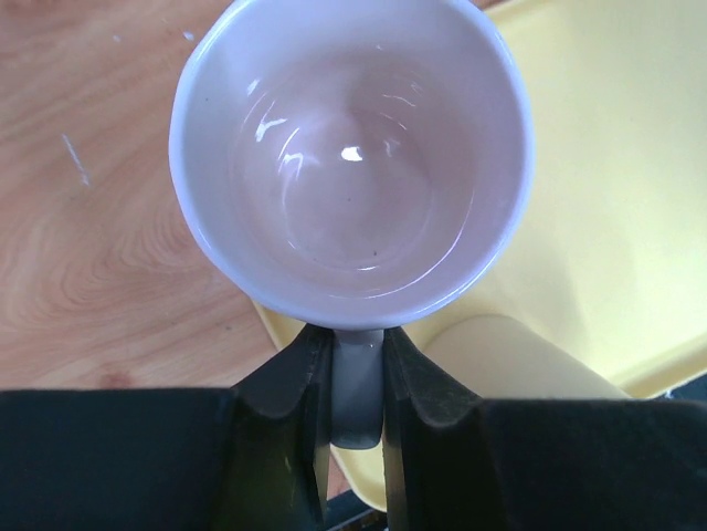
Of the spot at (633, 248) and the spot at (78, 104), which has the smaller depth?
A) the spot at (78, 104) B) the spot at (633, 248)
A

Tell me how far into the scene the spot at (578, 263) sits, measured from the camera.
A) 23 cm B) 44 cm
A

What's the depth of the spot at (113, 164) in this frame?
A) 18 cm B) 34 cm C) 64 cm
A

Note to self: check how much farther the spot at (684, 123) is from the camera than the spot at (517, 143).
A) 11 cm B) 23 cm
A

